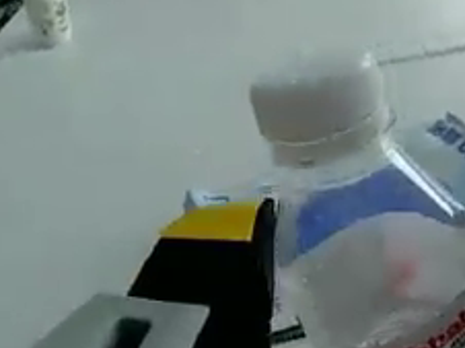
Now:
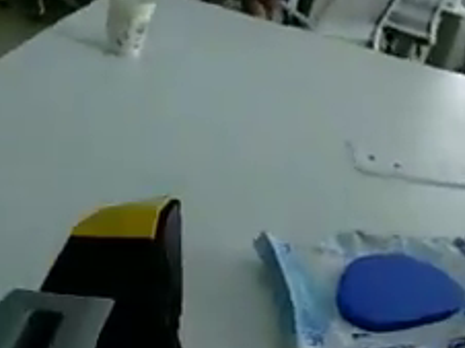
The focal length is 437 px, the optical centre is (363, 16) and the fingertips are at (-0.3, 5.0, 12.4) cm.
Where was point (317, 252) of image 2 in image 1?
[300, 186]
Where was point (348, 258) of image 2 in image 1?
[329, 184]
